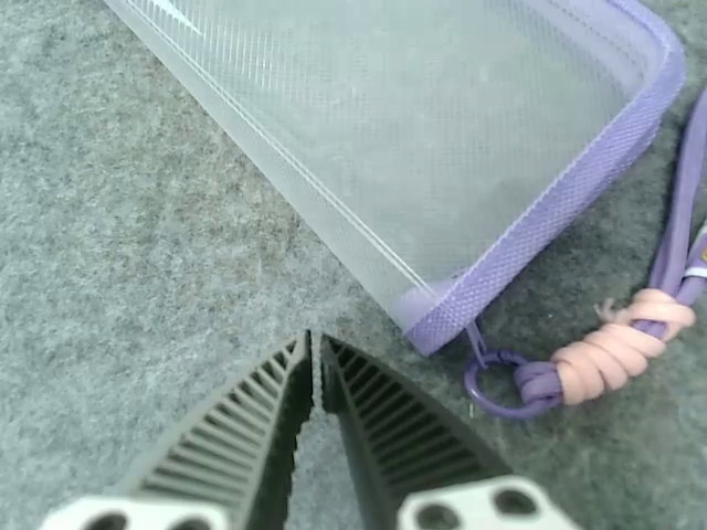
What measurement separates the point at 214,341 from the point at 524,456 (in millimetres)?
109

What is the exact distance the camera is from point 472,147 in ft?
0.62

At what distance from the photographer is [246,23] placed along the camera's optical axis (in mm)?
200

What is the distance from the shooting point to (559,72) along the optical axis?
192 millimetres

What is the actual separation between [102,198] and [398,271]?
0.371ft

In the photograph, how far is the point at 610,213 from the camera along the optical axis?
17.8 centimetres

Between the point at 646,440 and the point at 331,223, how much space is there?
126 mm

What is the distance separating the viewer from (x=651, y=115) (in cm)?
15.6

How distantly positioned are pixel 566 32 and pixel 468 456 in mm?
175

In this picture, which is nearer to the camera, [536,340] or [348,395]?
[348,395]

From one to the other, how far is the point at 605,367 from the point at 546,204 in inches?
2.08

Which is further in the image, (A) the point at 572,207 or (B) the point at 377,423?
(A) the point at 572,207

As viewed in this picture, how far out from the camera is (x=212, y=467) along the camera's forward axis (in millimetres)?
83

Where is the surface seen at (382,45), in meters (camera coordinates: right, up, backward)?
(0.015, 0.084, -0.197)

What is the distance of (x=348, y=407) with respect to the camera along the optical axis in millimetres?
102

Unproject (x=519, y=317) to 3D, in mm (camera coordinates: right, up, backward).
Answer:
(60, -20, -174)

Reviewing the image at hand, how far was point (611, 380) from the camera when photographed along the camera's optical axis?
15.4 centimetres

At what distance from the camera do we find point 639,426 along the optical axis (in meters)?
0.16

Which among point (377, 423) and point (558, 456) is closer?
point (377, 423)

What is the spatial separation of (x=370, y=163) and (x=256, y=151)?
4.3 cm

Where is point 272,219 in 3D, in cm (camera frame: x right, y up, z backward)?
(-2.7, 1.5, -18.6)
